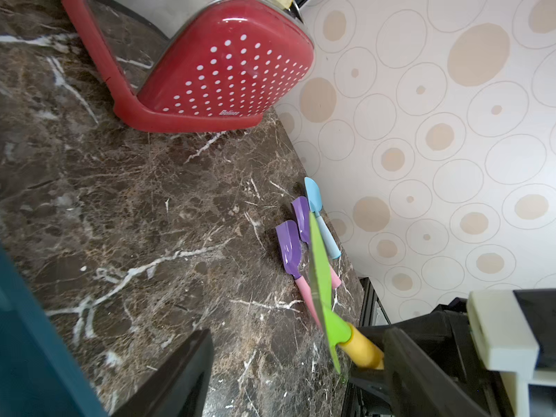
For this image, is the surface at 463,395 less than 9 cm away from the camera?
yep

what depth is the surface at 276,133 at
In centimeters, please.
approximately 58.1 cm

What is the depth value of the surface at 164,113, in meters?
approximately 0.293 m

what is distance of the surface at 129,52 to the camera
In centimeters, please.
approximately 32.8 cm

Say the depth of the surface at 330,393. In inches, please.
approximately 16.1 in

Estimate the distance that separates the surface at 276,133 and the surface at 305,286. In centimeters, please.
approximately 34.9 cm

